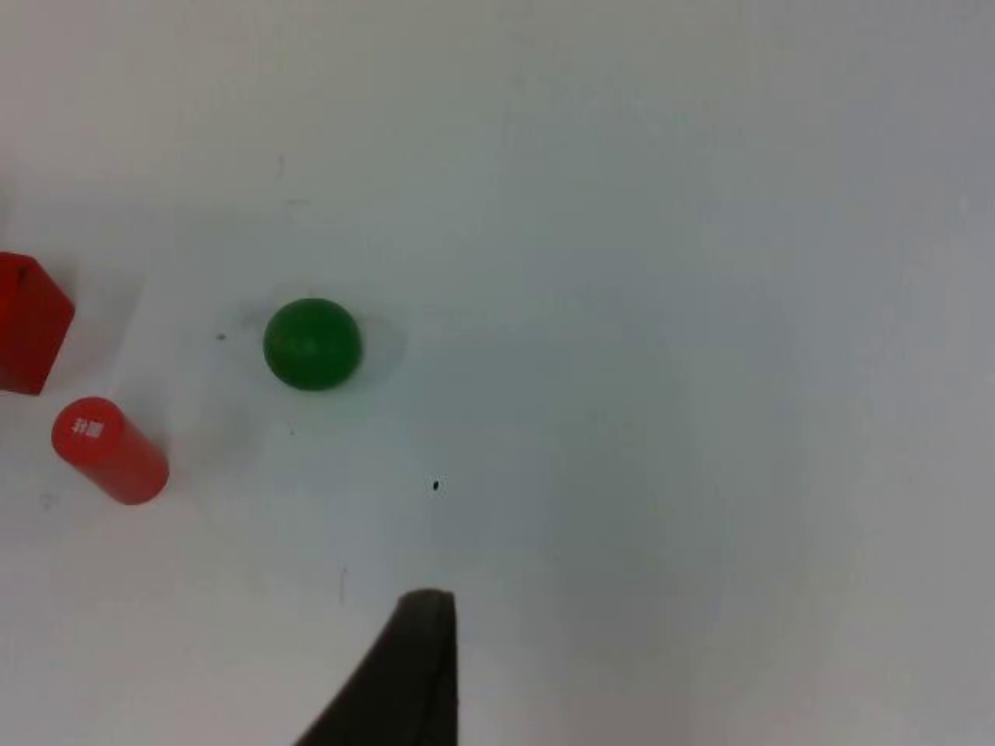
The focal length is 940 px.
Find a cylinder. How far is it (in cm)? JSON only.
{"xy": [109, 451], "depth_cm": 38.4}
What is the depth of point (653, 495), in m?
0.440
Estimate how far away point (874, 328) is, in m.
0.476
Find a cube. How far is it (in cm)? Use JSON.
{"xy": [28, 322], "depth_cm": 43.9}
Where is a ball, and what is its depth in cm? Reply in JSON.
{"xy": [313, 344], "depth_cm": 43.1}
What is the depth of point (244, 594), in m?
0.421
